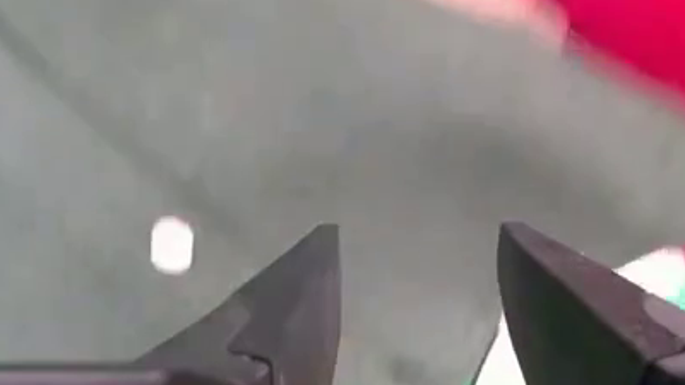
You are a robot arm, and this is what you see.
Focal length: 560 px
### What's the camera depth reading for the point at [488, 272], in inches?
Approximately 7.5in.

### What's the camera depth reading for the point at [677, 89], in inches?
Approximately 7.7in.

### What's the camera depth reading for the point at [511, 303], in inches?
Approximately 3.9in.

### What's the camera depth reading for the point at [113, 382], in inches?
Approximately 1.4in.

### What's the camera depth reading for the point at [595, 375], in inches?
Approximately 2.8in.

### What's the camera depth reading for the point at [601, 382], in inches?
Approximately 2.7in.

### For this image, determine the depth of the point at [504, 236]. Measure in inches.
Approximately 4.0in.

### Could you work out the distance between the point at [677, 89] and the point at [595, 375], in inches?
Approximately 6.5in.

